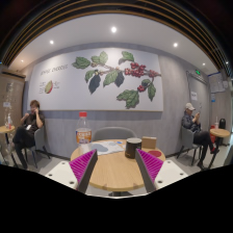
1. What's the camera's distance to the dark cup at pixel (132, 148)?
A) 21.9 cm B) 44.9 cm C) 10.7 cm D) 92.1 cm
B) 44.9 cm
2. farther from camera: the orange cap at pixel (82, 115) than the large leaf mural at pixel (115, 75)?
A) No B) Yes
A) No
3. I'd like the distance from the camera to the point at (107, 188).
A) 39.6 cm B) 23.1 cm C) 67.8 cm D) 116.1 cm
B) 23.1 cm
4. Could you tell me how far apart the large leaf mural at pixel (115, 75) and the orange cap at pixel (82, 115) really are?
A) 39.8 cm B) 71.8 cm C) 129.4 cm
C) 129.4 cm
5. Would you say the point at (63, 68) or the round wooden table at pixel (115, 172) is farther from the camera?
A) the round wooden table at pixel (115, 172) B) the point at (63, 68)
B) the point at (63, 68)
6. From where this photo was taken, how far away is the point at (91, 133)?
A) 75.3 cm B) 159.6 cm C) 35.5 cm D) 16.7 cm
C) 35.5 cm
